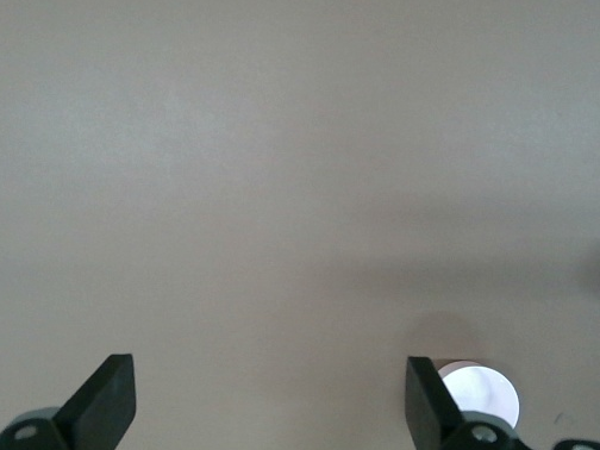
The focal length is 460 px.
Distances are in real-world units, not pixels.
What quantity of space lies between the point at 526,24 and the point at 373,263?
36.9 centimetres

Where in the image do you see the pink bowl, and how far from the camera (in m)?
(482,394), 0.634 m

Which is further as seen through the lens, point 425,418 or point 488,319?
point 488,319

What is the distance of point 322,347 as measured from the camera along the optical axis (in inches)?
25.23

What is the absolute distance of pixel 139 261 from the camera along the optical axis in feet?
2.052

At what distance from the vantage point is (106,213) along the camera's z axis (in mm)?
617

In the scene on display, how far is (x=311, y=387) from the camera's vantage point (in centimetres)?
64.8

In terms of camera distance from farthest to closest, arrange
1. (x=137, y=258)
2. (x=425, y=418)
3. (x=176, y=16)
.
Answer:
1. (x=137, y=258)
2. (x=176, y=16)
3. (x=425, y=418)

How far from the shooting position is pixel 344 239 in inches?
24.45

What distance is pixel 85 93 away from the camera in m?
0.596

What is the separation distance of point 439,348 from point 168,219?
0.410 m

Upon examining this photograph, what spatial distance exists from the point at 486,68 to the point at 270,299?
0.417 metres

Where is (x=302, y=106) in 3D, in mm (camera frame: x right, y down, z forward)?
(4, -155, 598)

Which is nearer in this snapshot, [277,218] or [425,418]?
[425,418]

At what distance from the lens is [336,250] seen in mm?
623

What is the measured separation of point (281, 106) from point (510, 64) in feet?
0.992

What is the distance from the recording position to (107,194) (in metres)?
0.614

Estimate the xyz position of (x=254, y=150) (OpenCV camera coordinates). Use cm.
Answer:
(-6.0, -9.8, 60.6)
